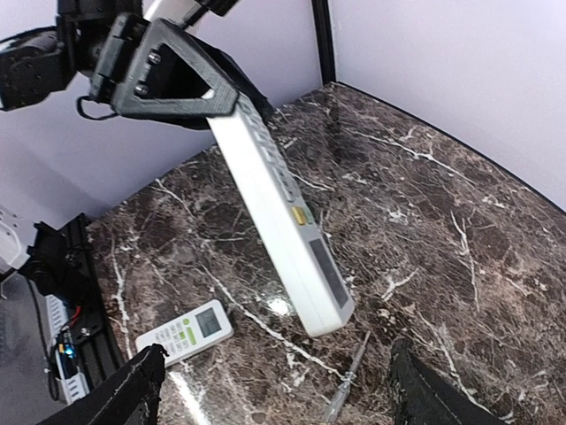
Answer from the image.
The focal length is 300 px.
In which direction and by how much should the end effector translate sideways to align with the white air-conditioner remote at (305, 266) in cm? right by 1.4
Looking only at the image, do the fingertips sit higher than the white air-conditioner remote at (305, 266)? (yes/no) no
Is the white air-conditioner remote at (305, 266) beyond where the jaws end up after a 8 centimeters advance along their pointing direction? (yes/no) no
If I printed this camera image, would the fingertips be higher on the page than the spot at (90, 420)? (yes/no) yes
